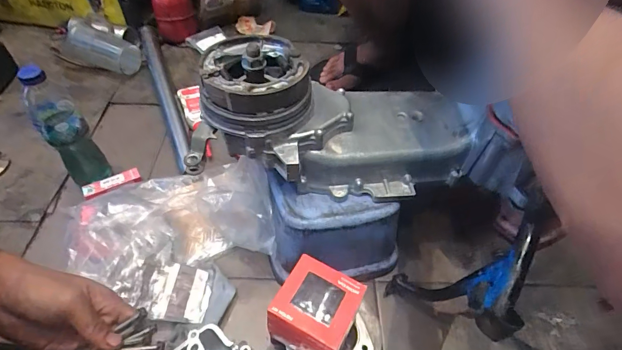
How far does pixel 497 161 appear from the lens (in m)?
0.44

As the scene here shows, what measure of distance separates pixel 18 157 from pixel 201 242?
1.702ft

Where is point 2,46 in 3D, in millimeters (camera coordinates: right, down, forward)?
(-846, -353, 1005)

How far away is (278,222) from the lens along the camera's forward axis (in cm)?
47.7

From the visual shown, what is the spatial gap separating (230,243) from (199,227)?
5.8cm

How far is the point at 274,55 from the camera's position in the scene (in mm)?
471

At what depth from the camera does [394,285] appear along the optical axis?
531mm

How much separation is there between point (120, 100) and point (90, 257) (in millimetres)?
493

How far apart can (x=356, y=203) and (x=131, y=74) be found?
69.2cm

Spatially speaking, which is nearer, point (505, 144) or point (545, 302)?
point (505, 144)

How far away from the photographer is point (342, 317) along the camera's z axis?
362 mm

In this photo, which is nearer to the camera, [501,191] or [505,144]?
[505,144]

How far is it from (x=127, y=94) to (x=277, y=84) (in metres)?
0.61

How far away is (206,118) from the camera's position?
44.1 cm

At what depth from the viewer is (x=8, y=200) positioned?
2.121 ft

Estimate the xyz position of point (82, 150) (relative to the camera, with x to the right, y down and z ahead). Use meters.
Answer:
(-0.388, -0.041, 0.623)

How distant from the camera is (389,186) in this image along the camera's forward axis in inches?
19.38

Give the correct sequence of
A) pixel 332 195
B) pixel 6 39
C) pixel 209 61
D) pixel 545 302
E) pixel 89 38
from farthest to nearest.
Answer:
pixel 6 39
pixel 89 38
pixel 545 302
pixel 332 195
pixel 209 61

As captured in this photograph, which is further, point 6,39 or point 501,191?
point 6,39

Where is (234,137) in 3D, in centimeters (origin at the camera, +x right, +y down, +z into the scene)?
(-9.0, -4.4, 43.1)

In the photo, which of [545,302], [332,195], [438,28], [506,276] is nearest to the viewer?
[506,276]

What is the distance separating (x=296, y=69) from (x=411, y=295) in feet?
1.14

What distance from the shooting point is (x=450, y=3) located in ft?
1.91
